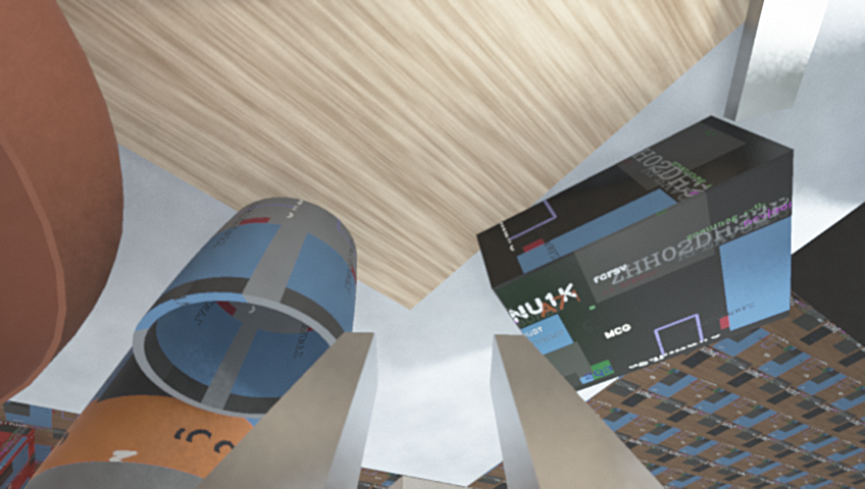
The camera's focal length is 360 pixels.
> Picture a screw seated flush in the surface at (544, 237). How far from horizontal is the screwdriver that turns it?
0 deg.
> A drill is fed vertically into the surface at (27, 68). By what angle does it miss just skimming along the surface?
7 deg.
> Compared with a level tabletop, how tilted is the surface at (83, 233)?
89 deg.
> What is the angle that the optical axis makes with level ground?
54 deg.
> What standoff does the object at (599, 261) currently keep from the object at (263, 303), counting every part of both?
5.3cm.
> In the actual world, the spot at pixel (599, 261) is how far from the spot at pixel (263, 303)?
11.3cm.
